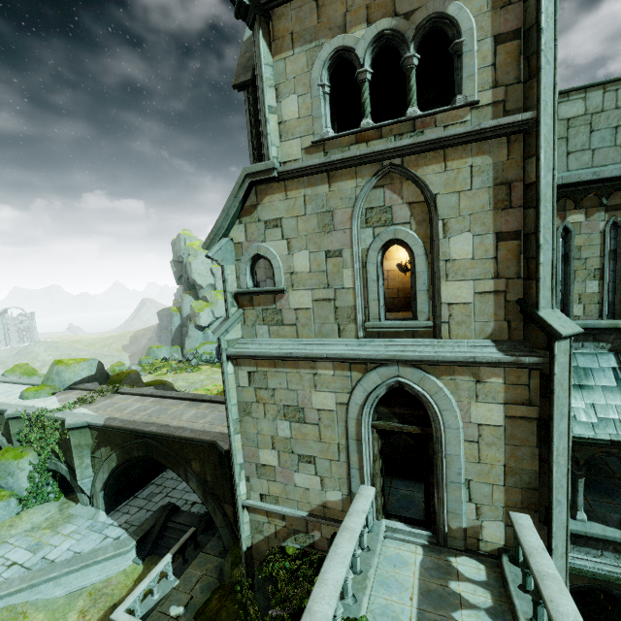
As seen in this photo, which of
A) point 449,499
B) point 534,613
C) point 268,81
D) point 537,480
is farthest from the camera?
point 268,81

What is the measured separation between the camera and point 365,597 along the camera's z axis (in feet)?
18.5

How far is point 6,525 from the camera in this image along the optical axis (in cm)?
1524

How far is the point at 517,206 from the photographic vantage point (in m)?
6.08

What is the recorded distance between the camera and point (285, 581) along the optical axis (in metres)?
7.81

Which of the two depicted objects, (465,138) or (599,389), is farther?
(599,389)

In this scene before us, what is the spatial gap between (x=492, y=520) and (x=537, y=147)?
766 cm

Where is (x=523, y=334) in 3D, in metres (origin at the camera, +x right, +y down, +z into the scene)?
(4.33, 0.48, 6.32)

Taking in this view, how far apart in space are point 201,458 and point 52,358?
77.8 metres

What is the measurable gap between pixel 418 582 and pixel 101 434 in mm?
15212

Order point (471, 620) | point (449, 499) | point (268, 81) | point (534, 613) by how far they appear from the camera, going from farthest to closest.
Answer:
point (268, 81)
point (449, 499)
point (471, 620)
point (534, 613)

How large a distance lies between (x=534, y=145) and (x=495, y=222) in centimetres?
145

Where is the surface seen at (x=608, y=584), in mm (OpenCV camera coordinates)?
(7068, 6493, 7355)

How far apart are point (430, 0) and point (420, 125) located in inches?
90.9

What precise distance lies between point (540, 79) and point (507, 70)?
0.65 m

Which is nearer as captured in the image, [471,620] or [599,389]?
[471,620]

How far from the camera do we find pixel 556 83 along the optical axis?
5.70 m

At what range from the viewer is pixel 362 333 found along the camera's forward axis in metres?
7.55

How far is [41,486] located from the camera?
1655 cm

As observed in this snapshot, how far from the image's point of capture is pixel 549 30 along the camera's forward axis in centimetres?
557

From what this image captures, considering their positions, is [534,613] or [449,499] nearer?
[534,613]

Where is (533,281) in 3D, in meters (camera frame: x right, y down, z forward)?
(4.33, -0.56, 6.04)

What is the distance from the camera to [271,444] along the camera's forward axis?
8.63 metres
